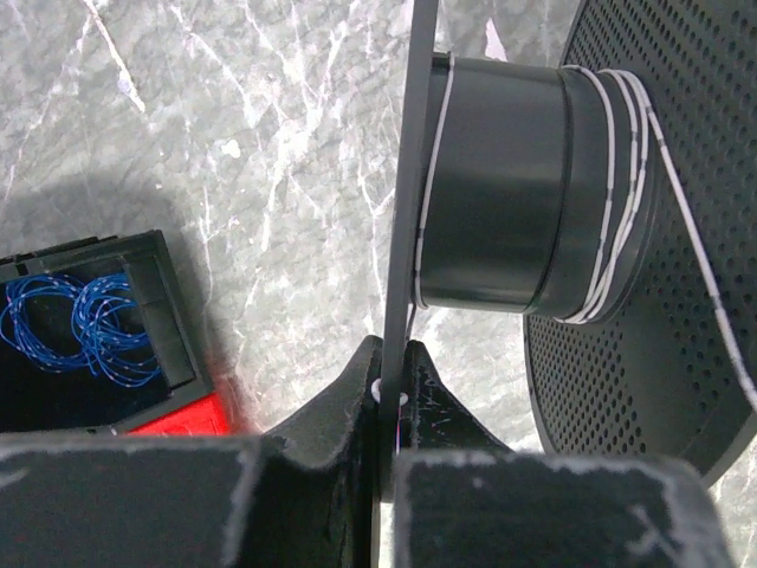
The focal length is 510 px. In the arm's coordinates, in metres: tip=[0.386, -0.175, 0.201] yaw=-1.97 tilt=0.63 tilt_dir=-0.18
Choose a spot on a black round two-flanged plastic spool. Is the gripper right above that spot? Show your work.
Black round two-flanged plastic spool: at (750, 68)
Where the gripper would land: (456, 237)
Offset right in the image ≈ 0.076 m
Offset up in the image ≈ 0.073 m
Image right, in the arm's axes = (cos(yaw), sin(yaw)) = (cos(-1.97), sin(-1.97)) = (-0.389, -0.921)
Image up, in the arm's axes = (-sin(yaw), cos(yaw)) = (0.921, -0.389)
Move = offset right · image right + offset up · image up = 0.076 · (-0.389, -0.921) + 0.073 · (0.921, -0.389) = (0.038, -0.098) m
New position = tip + move = (0.386, -0.175) + (0.038, -0.098) = (0.424, -0.273) m
Length of the move = √(0.038² + (-0.098)²) = 0.105 m
Lined up (within 0.02 m)? 0.105 ≥ 0.02, so no
